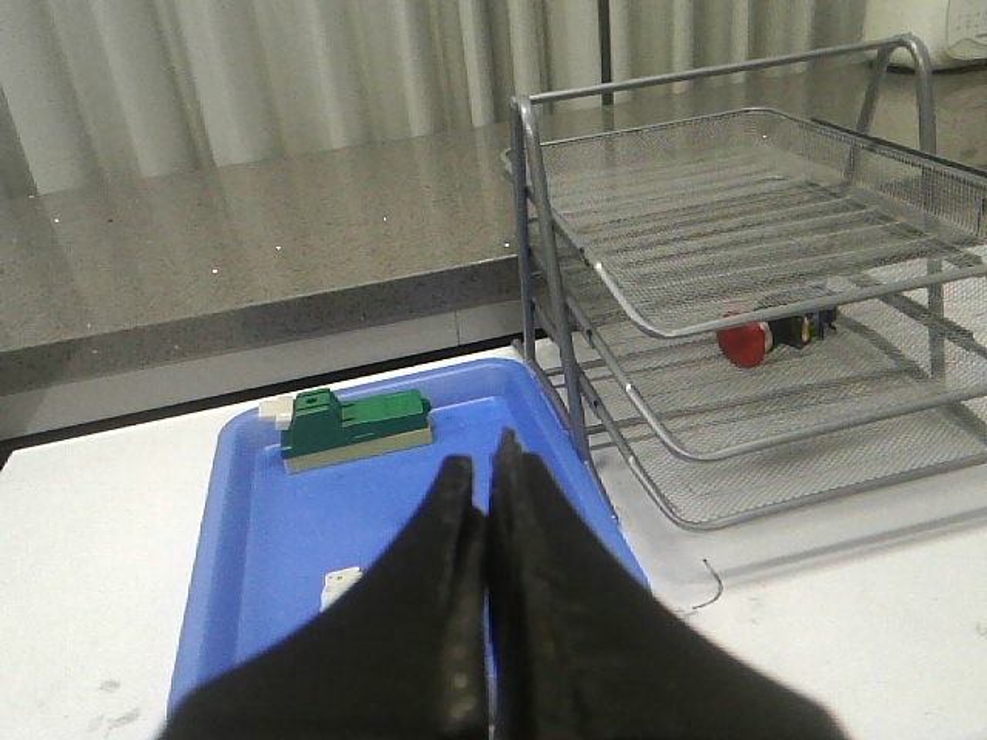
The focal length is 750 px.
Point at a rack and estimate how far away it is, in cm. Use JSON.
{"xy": [690, 230], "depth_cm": 54.9}
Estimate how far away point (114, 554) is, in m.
0.542
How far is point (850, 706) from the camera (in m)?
0.376
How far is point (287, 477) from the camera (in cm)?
59.6
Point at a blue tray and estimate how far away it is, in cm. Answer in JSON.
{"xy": [279, 528], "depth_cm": 54.3}
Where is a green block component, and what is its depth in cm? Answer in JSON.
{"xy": [327, 423], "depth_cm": 59.1}
